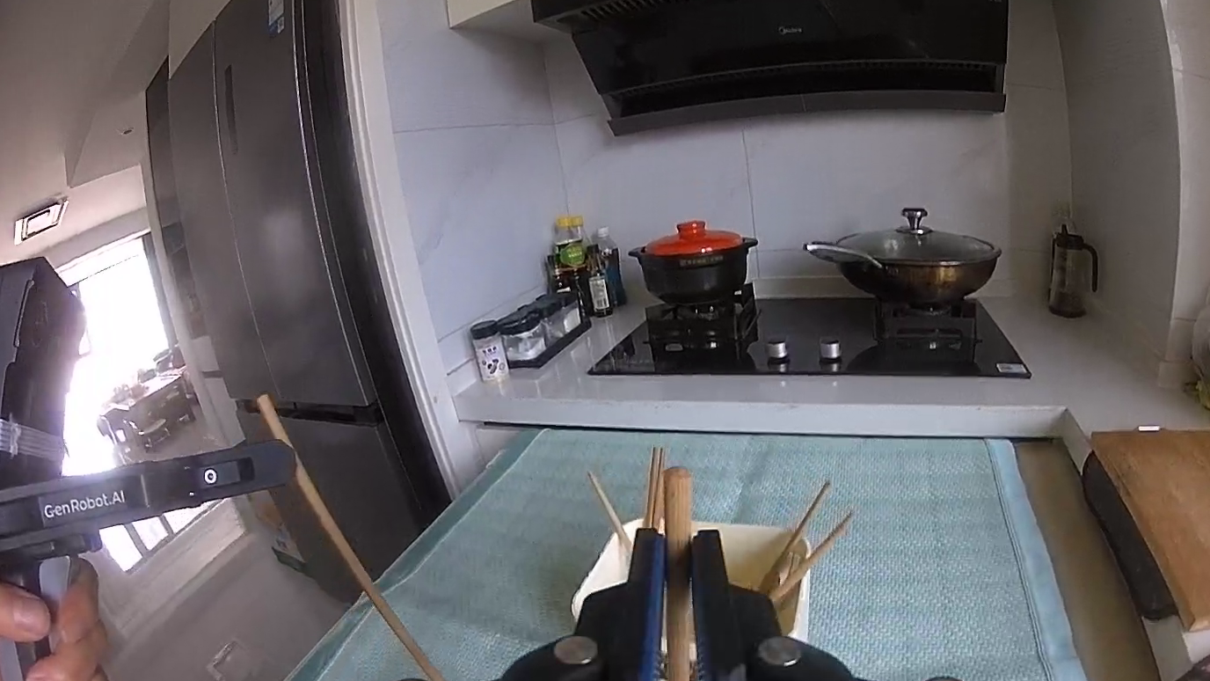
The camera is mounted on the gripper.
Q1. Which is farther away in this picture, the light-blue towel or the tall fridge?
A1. I'd go with the tall fridge.

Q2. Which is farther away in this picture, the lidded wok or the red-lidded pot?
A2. I'd go with the red-lidded pot.

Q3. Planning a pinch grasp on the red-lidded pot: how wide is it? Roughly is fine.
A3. Looks like 21 cm.

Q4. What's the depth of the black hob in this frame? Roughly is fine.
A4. About 94 cm from the camera.

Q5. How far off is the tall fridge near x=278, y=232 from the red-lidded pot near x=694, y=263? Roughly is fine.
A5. They're about 89 cm apart.

